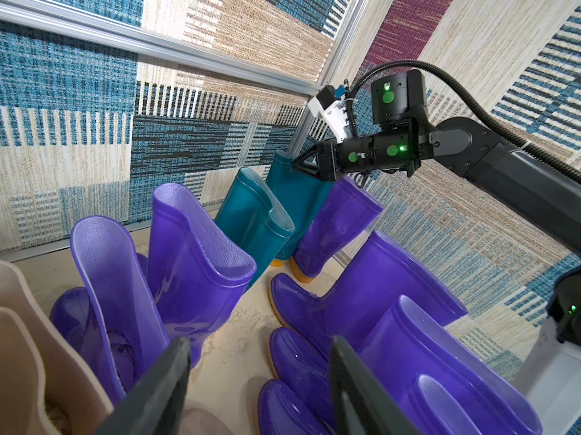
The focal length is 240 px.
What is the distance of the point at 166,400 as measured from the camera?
6.2 centimetres

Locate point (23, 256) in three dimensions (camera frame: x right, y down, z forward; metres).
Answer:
(-0.494, 0.068, 0.393)

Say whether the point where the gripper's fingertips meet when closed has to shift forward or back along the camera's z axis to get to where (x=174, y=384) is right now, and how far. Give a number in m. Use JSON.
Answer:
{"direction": "back", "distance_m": 0.029}

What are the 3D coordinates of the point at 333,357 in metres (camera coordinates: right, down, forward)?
(0.015, 0.050, 0.097)

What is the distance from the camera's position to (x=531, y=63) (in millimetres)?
549

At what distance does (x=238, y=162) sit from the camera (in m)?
0.742

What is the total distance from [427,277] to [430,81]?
481mm

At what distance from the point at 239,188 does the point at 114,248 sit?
0.698ft

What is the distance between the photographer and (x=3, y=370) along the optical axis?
145 mm

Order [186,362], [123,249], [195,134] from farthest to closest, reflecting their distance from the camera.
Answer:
[195,134]
[123,249]
[186,362]

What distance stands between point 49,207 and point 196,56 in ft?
1.297

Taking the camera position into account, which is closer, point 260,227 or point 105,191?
point 260,227

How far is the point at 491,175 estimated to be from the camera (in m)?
0.334

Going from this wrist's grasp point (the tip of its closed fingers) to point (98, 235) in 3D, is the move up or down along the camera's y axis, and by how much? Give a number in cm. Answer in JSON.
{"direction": "up", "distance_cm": 3.1}

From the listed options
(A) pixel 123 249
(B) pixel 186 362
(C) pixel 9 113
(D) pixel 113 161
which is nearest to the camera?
(B) pixel 186 362

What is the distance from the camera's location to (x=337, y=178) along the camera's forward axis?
43.8 centimetres

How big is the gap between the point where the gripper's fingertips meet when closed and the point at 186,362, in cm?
3.0

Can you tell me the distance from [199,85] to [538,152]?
553 mm

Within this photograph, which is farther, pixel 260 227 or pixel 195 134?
pixel 195 134

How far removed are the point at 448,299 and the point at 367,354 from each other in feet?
0.516

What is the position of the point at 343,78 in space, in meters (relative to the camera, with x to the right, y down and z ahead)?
(0.157, -0.404, 0.769)

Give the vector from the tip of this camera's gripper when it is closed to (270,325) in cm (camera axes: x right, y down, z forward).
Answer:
(-3.6, 17.1, 43.6)

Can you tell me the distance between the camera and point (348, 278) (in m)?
0.489

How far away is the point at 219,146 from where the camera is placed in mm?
645

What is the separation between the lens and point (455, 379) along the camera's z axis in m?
0.310

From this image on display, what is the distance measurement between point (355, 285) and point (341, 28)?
2.209 feet

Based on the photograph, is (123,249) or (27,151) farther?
(27,151)
